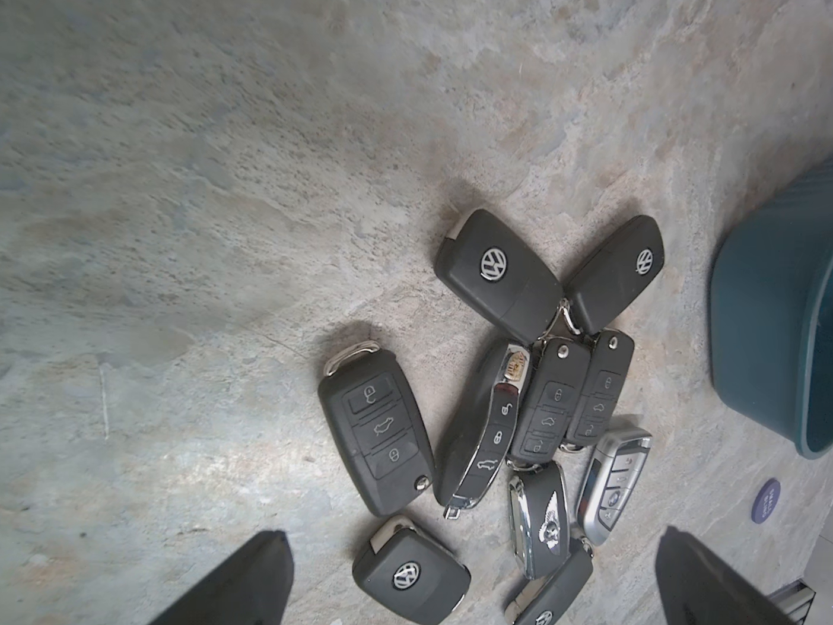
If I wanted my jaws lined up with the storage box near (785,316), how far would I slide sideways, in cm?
17.5 to the right

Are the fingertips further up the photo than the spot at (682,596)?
yes

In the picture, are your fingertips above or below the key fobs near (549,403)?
below

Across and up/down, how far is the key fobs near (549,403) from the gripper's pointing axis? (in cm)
3.7 to the right, 3.5 down

